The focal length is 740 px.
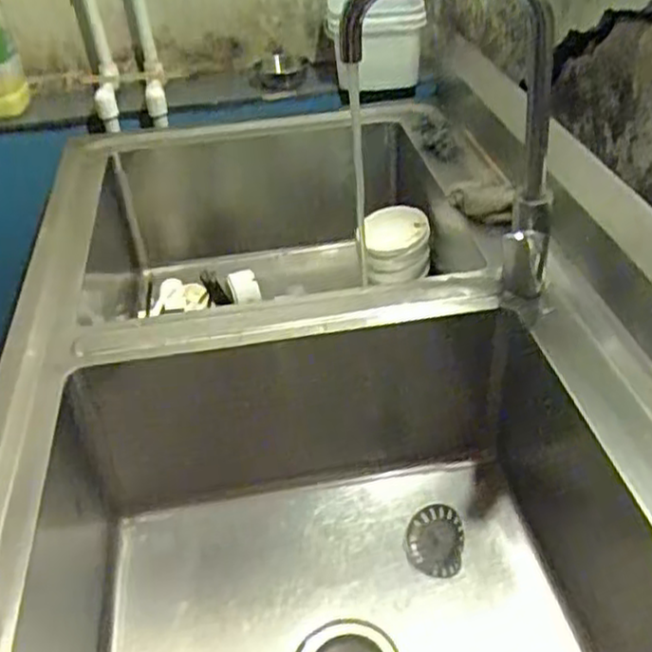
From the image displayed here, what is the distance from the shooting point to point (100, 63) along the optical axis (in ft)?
4.71

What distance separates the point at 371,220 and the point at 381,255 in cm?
11.0

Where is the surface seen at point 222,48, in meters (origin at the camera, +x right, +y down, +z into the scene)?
(-0.192, -0.514, 1.377)

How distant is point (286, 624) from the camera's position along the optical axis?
32.79 inches

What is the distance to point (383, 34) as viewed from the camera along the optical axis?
1264 mm

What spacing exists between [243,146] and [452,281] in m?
0.60

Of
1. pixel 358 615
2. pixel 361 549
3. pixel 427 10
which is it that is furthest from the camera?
pixel 427 10

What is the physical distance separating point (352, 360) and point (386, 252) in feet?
0.97

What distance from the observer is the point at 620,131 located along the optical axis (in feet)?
3.00

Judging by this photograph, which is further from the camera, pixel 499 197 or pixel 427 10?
pixel 427 10

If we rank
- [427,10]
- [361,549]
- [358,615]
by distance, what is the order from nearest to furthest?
[358,615] < [361,549] < [427,10]

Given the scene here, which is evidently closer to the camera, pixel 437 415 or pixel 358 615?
pixel 358 615

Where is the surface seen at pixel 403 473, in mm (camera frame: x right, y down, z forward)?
(101, 191, 966)

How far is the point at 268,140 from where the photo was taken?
1.34 m

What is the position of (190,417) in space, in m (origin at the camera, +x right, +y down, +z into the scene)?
(-0.164, 0.110, 0.903)

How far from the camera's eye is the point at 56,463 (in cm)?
92.2

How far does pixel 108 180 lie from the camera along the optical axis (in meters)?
1.39

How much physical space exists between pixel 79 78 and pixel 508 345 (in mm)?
1107

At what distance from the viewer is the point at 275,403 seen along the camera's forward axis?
2.970 ft

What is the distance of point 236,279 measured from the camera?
1.28 metres

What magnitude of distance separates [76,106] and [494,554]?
1.27 meters

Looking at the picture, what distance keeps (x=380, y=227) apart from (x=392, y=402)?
0.37m
